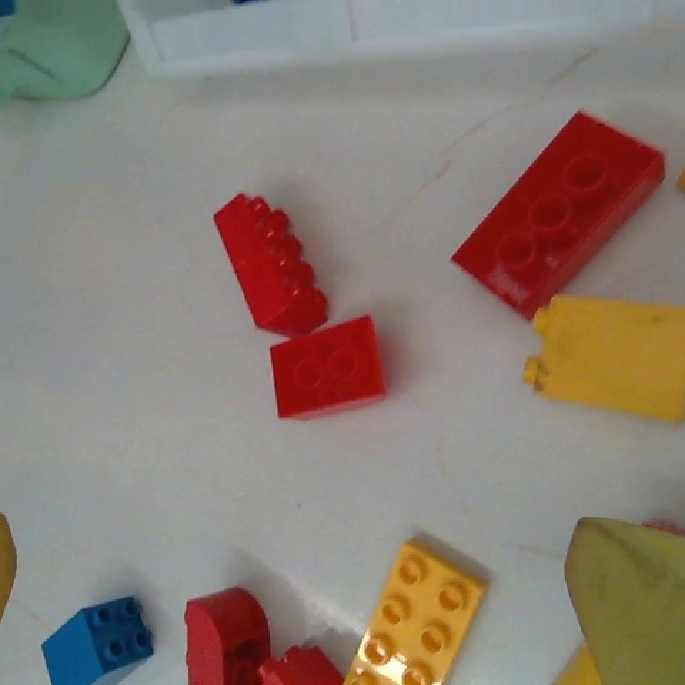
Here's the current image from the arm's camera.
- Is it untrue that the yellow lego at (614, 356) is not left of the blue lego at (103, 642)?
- no
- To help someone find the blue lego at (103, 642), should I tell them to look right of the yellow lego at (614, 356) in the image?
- no
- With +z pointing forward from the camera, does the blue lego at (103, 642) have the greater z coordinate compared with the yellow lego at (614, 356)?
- yes
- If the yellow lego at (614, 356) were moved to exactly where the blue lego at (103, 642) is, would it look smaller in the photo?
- yes
